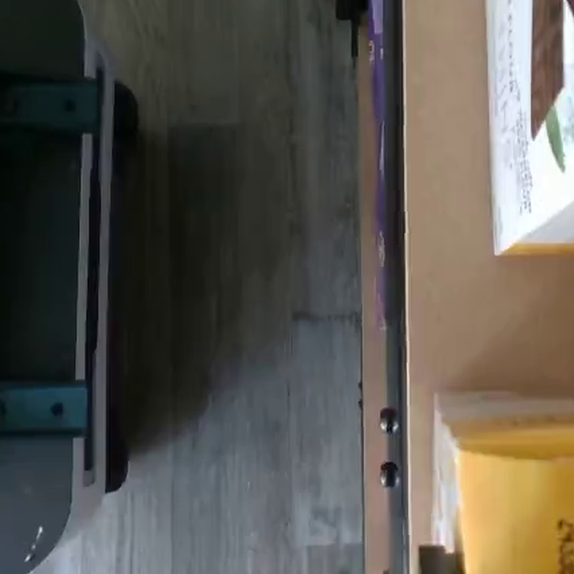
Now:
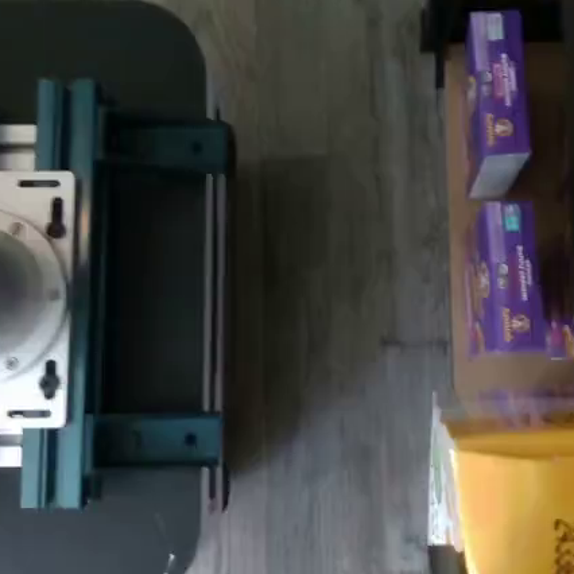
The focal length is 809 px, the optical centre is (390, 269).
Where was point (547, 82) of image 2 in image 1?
hidden
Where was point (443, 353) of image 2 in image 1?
[356, 328]
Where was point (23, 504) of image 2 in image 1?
out of view
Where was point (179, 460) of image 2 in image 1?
[47, 430]
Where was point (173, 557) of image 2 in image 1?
[42, 530]
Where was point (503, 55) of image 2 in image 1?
hidden
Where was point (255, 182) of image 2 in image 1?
[163, 151]
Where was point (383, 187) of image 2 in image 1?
[297, 158]
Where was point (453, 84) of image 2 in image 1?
[363, 50]
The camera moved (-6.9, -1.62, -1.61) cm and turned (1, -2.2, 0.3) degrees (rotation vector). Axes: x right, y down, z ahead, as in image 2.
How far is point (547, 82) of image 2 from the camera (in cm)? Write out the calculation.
In image 1: hidden, so can't triangulate
Depth by eye ≈ 97.8 cm
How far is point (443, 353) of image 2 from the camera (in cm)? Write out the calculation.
In image 1: (356, 328)
Lens distortion: small
Corrected for the turn = (356, 328) rotated by (-1, 2.2, -0.3) degrees = (387, 342)
Parallax in x = 387 - 443 = -56 px
Pixels from centre = 387 - 390 = -3 px
Depth = (focal length * move right - pixels from centre * move ahead) / parallax = (809 * (-6.9) - (-3) * (-1.61)) / (-56) = (-5582.1 - 4.83) / (-56) = -5586.93 / (-56) = 99.8 cm
